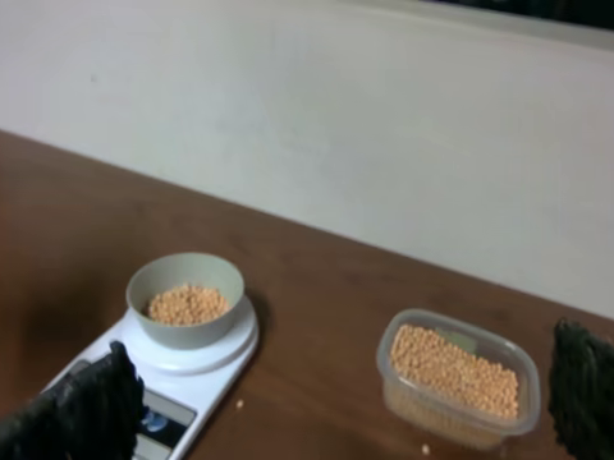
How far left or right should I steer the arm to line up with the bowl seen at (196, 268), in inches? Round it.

6 in left

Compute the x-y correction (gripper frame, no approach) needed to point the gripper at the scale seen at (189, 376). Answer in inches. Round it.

6 in left / 9 in down

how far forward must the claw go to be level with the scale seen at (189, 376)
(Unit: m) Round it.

0.24 m

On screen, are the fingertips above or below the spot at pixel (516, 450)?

above

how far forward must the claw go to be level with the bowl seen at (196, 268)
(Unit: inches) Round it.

14 in

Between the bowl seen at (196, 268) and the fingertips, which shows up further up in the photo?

the bowl seen at (196, 268)

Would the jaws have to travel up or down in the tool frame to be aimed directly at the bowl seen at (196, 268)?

down

